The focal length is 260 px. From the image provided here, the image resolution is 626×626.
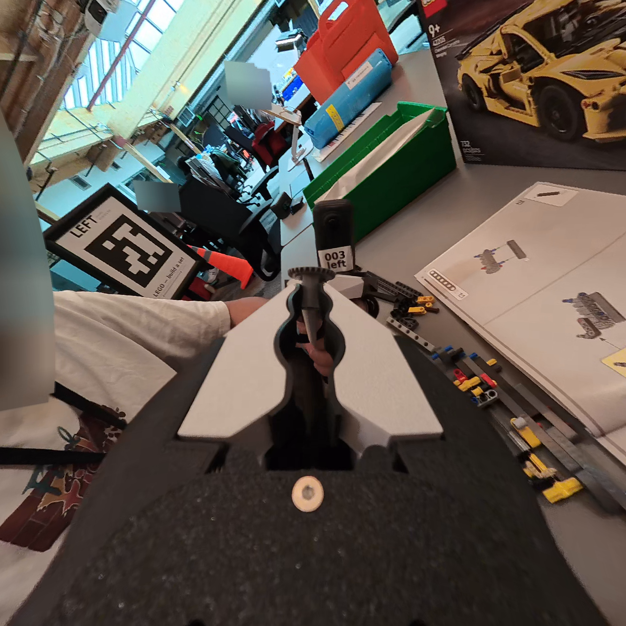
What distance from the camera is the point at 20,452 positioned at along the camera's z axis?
27.4 centimetres

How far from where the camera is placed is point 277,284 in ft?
7.61

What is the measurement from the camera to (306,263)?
2.146 ft

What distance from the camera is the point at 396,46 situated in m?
3.69

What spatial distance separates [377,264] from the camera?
47.7cm

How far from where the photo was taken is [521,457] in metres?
0.21

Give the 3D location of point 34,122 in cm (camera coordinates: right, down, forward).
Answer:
(-407.7, -278.5, 383.9)

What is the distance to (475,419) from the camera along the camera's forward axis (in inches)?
2.65

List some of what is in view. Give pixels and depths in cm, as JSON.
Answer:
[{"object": "instruction booklet", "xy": [542, 288], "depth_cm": 27.2}, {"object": "axle", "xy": [310, 281], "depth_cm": 14.9}, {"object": "table", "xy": [474, 189], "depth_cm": 42.3}]

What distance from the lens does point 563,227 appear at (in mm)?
292

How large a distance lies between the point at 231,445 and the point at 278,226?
1.72m

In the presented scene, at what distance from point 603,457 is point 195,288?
3.45 metres

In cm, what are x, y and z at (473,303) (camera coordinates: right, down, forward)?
(19.1, -1.1, 31.2)

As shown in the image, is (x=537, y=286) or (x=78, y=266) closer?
(x=537, y=286)

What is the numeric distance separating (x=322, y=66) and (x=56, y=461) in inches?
57.49

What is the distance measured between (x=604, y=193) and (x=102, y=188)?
3.177 ft

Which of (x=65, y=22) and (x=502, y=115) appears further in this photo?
(x=65, y=22)

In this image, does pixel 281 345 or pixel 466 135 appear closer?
pixel 281 345
